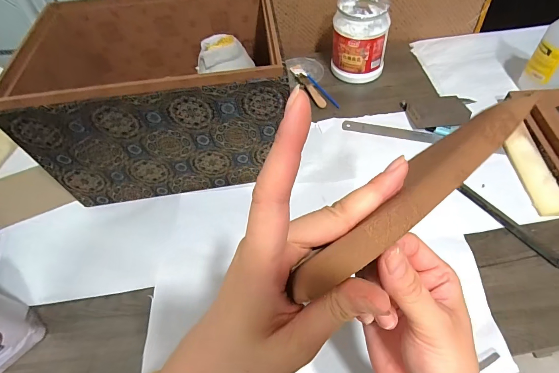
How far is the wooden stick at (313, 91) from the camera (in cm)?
67.1
